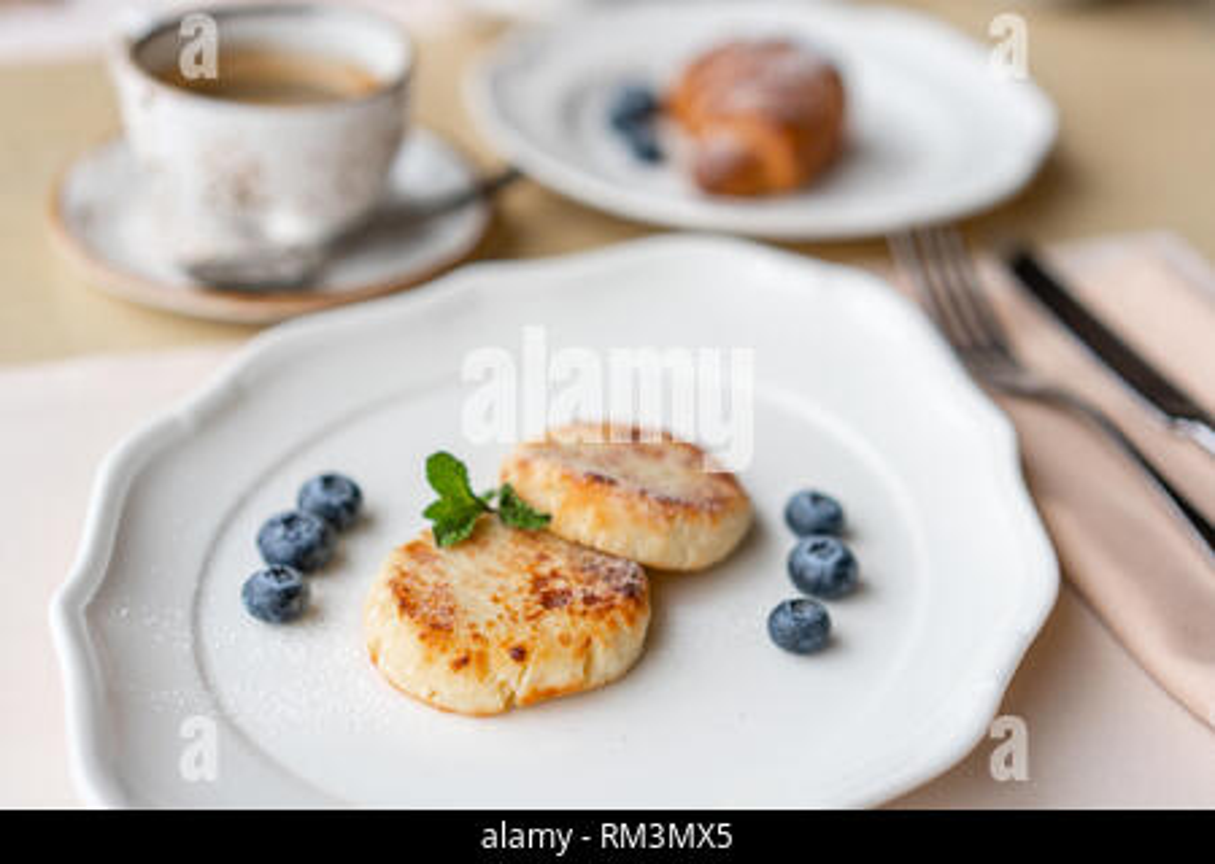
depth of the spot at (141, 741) 48.1 centimetres.
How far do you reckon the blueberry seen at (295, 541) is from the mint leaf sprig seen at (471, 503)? 4.6 centimetres.
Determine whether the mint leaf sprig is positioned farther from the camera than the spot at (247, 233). No.
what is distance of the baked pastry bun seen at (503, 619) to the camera 51.0 centimetres.
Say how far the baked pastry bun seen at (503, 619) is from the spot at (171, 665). 8.1 centimetres.
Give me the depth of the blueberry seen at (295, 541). 53.3 centimetres.
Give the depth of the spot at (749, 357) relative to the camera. 63.9 centimetres.
